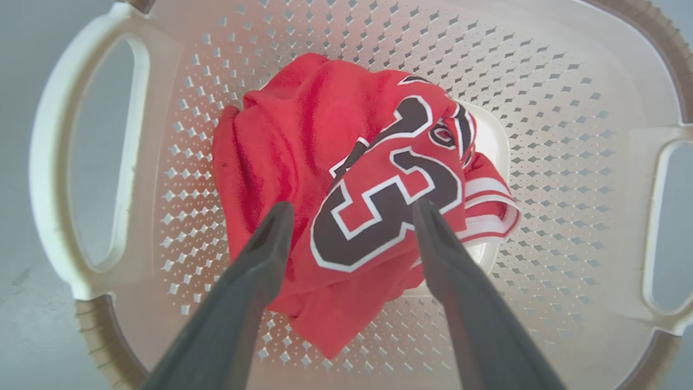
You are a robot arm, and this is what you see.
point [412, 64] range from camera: 23.9 cm
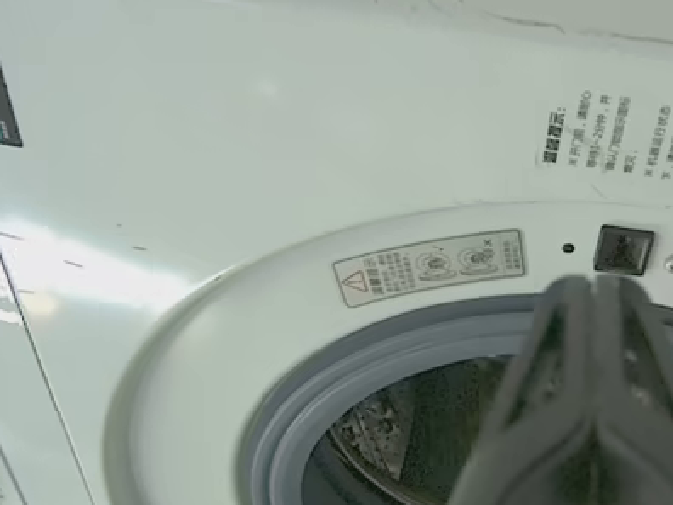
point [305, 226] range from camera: 32.4 cm
